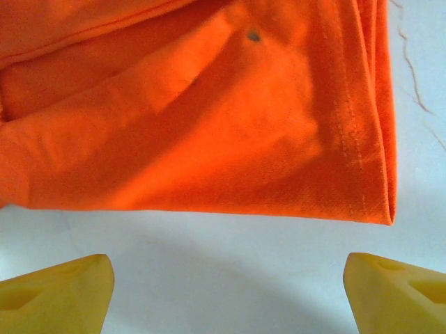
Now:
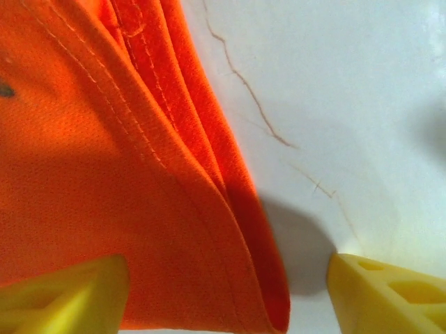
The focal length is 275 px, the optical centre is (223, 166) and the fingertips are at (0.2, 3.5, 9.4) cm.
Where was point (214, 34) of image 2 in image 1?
[400, 33]
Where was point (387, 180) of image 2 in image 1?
out of view
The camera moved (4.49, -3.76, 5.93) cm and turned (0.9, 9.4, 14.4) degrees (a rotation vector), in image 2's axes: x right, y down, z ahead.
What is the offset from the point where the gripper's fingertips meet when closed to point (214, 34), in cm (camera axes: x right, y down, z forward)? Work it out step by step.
In image 1: (400, 33)
Lens distortion: small
With the camera's turn undone = (400, 33) rotated by (-0.9, -9.4, -14.4) degrees = (308, 17)
Parallax in x = 308 - 214 = 94 px
Pixels from centre = 308 - 223 = 85 px
Depth = (focal length × move right - pixels from centre × move ahead) / parallax = (275 × 4.49 - 85 × 5.93) / 94 = (1234.75 - 504.05) / 94 = 730.7 / 94 = 7.8 cm
Right of the camera = (x - centre x) × depth / focal length = (214 - 223) × 7.8 / 275 = -0.3 cm
Down from the camera = (y - centre y) × depth / focal length = (34 - 166) × 7.8 / 275 = -3.7 cm
From the fingertips = (right, down, depth) - fingertips = (-0.3, -3.7, 7.8) - (0.2, 3.5, 9.4) = (-0.5, -7.2, -1.6) cm
Would closing now pinch that exact spot? no
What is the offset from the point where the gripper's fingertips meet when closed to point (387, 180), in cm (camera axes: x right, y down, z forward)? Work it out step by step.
In image 1: out of view, so can't triangulate
Depth ≈ 7.7 cm
Right of the camera = (x - centre x) × depth / focal length = (387 - 223) × 7.7 / 275 = 4.6 cm
Down from the camera = (y - centre y) × depth / focal length = (180 - 166) × 7.7 / 275 = 0.4 cm
From the fingertips = (right, down, depth) - fingertips = (4.6, 0.4, 7.7) - (0.2, 3.5, 9.4) = (4.4, -3.1, -1.7) cm
Would closing now pinch that exact spot? no
